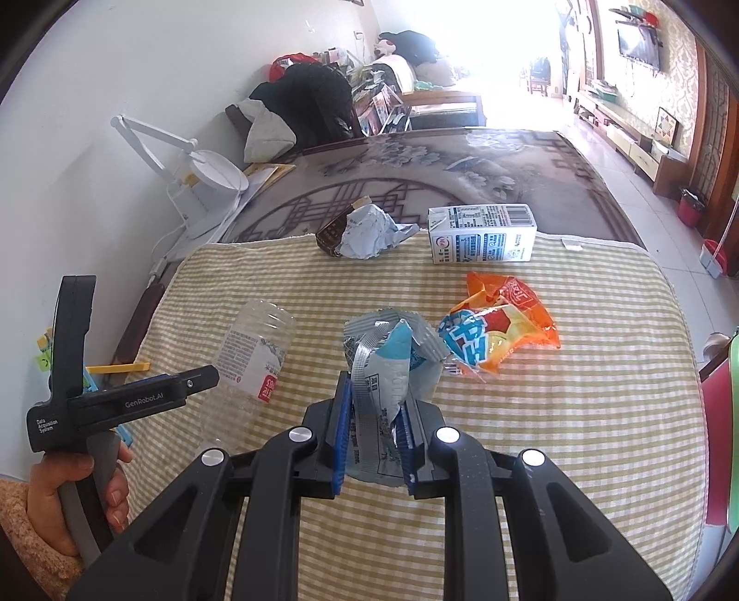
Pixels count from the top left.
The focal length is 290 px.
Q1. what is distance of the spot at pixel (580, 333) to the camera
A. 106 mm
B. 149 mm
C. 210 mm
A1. C.

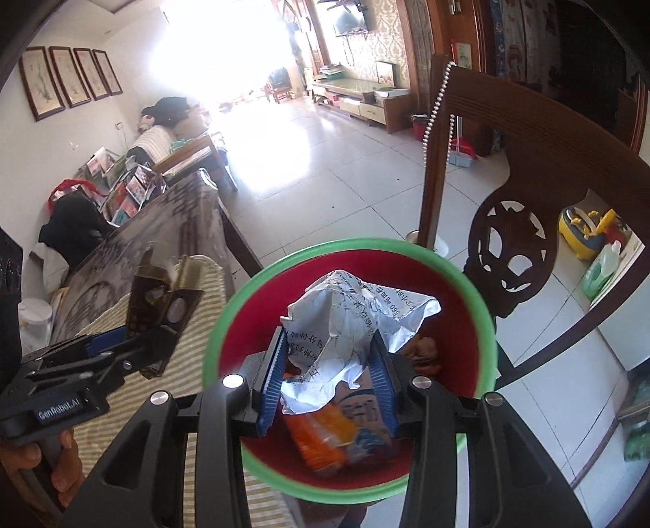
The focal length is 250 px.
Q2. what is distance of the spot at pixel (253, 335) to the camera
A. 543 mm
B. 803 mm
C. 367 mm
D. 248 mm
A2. D.

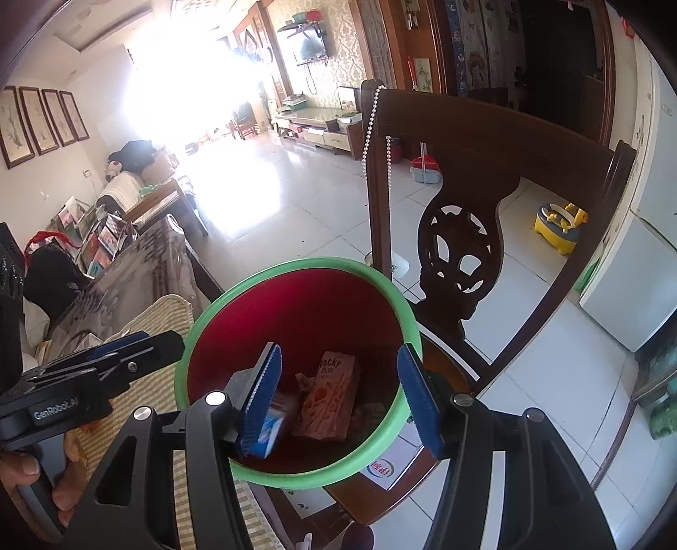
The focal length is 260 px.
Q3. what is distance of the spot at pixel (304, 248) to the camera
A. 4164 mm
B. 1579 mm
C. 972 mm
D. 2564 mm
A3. B.

